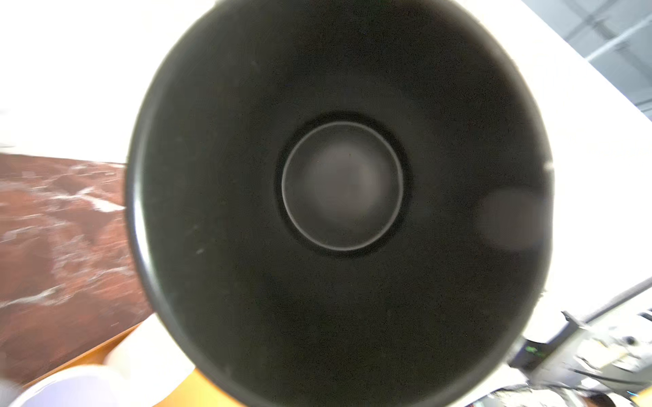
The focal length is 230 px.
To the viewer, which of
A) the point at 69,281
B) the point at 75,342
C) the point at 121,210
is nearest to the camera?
the point at 75,342

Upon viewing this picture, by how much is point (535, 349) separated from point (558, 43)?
71.6cm

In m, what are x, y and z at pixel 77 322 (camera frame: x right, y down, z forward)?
(-0.300, 0.136, 0.276)

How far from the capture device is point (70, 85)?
1.186 feet

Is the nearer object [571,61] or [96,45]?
[96,45]

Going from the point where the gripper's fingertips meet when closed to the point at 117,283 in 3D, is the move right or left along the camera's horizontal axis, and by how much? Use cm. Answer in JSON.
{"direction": "left", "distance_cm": 30.3}

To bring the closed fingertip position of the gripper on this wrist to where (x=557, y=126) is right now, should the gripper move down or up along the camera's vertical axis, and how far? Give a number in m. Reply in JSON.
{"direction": "up", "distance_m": 0.246}

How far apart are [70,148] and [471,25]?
62.9 cm

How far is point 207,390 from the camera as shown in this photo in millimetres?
330

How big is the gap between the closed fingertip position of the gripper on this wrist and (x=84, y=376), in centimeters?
24.1

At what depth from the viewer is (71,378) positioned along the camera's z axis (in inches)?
7.35

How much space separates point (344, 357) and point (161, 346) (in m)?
0.256

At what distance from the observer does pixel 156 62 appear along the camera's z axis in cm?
42.3

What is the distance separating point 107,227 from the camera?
37.1 cm

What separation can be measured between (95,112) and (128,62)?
10.9 cm

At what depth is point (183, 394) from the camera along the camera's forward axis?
307mm

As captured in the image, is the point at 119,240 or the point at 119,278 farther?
the point at 119,240

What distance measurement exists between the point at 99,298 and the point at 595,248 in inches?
43.00

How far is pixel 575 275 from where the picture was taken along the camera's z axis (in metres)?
0.642

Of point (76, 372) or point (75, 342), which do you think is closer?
point (76, 372)

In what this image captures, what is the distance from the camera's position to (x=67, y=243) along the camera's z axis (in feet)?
1.044

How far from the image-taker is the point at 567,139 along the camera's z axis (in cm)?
61.8

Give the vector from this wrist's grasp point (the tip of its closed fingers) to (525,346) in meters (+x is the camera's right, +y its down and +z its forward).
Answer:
(0.313, 0.159, 0.261)

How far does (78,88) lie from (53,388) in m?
0.410

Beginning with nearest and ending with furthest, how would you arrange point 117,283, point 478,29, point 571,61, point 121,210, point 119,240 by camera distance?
1. point 478,29
2. point 117,283
3. point 119,240
4. point 121,210
5. point 571,61

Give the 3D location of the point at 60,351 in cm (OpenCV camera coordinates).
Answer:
(-29.2, 15.3, 25.2)

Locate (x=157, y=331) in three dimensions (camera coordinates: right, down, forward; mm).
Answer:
(-174, 125, 237)
